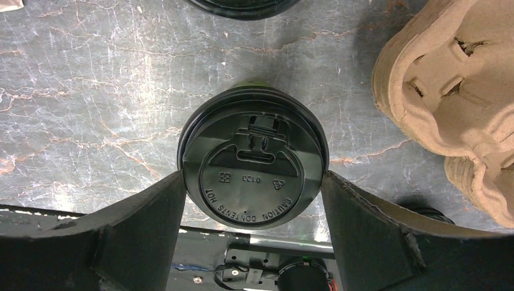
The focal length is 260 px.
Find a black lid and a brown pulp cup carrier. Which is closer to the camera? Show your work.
Black lid: at (252, 157), depth: about 14.1 cm
Brown pulp cup carrier: at (443, 72), depth: about 21.3 cm
Depths: 14.1 < 21.3
Closer to the camera: black lid
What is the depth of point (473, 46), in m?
0.20
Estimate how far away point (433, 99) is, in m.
0.22
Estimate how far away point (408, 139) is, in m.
0.27
